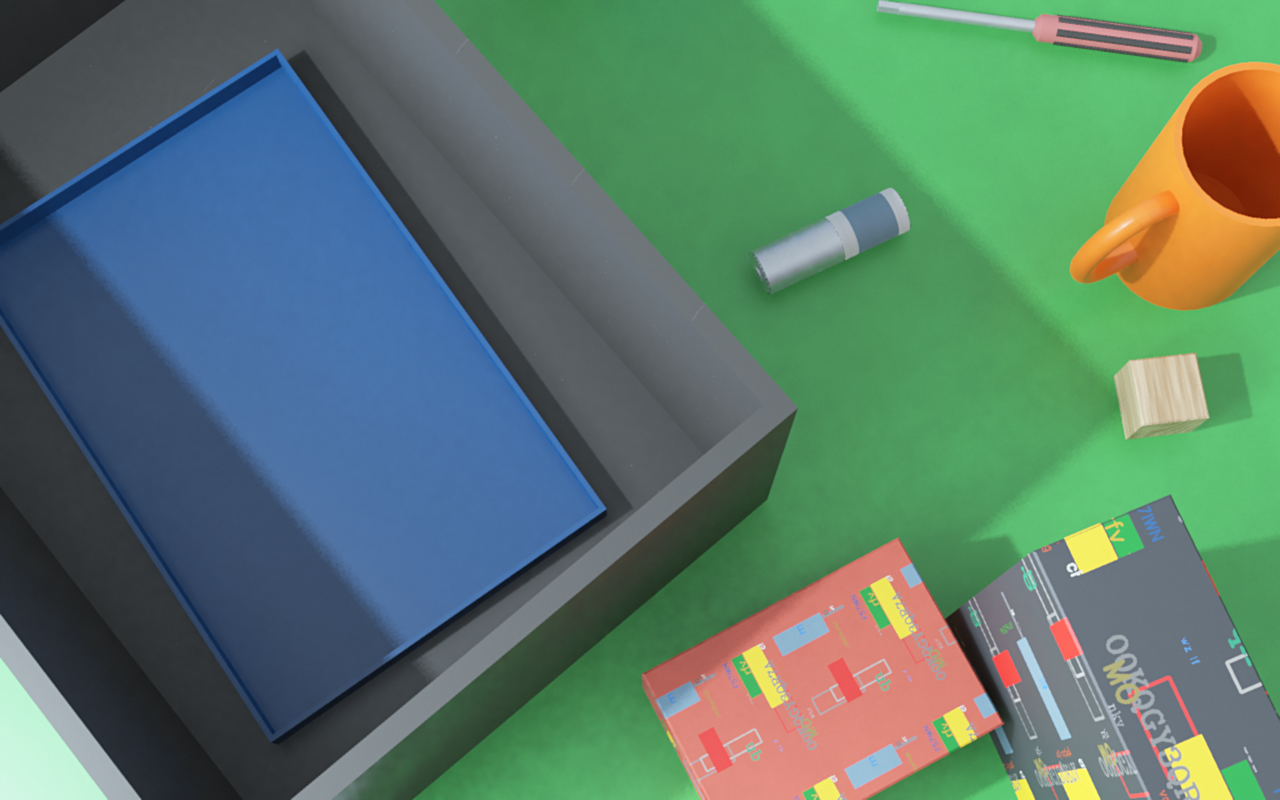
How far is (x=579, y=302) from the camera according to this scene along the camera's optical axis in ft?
2.582

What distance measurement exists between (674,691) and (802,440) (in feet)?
0.470

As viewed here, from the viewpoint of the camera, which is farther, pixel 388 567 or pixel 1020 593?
pixel 388 567

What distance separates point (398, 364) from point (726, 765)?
23.2cm

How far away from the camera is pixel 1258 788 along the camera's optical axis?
56.6 cm

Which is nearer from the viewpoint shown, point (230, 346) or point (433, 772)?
point (433, 772)

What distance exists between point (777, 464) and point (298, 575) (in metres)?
0.216

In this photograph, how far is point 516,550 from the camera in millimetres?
777

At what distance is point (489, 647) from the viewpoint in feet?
1.979

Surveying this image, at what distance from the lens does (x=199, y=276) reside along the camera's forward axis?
80.7 cm

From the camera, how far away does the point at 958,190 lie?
821 mm

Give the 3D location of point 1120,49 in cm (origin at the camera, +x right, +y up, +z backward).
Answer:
(22.0, 16.1, -82.8)

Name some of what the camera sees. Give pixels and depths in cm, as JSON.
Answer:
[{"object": "screwdriver", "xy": [1072, 31], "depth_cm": 82.6}, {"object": "cube", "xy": [1161, 396], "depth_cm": 76.8}]

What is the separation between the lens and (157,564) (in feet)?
2.503

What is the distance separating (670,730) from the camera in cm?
71.1

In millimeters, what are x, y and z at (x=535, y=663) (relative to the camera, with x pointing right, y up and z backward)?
(-39, -99, -680)

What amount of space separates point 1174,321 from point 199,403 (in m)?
0.434

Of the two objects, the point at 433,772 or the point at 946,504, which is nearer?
the point at 433,772
